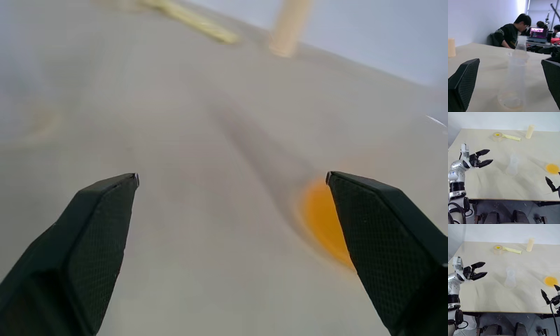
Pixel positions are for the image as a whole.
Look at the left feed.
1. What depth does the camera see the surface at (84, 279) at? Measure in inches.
2.4 in
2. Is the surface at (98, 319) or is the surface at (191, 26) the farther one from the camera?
The surface at (191, 26)
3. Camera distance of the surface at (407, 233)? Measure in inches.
2.4 in
